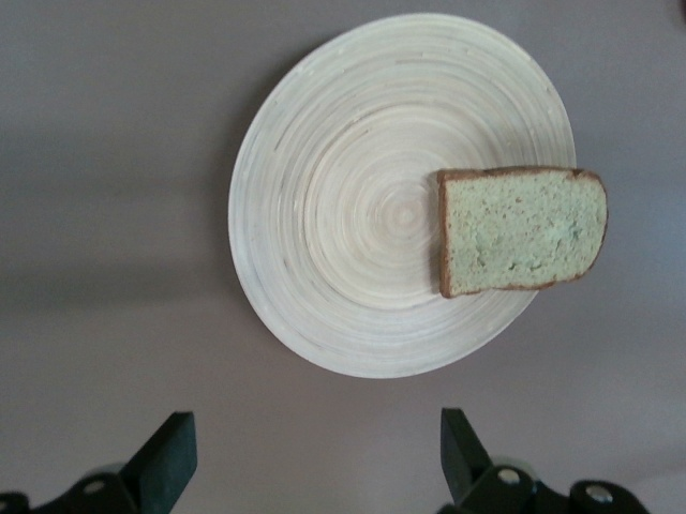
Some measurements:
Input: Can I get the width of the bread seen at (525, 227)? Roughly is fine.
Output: 15 cm
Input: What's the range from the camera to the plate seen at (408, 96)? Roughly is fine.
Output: 32 cm
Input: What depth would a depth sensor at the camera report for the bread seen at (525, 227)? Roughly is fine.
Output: 36 cm
